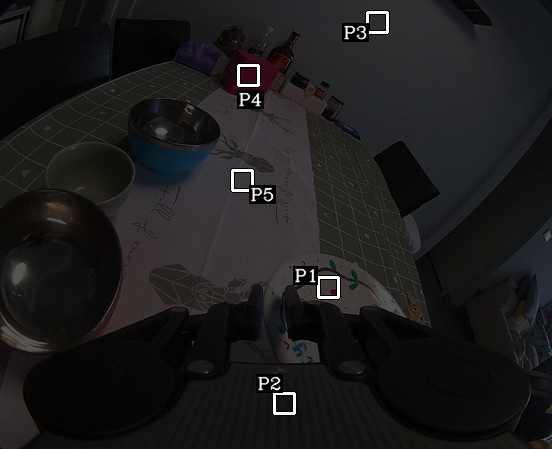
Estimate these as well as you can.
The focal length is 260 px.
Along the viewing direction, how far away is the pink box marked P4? 24.0 in
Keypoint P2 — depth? 1.9 in
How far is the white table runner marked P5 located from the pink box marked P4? 16.1 in
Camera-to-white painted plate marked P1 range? 7.4 in
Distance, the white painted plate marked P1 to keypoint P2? 5.7 in
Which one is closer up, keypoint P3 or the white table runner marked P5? The white table runner marked P5
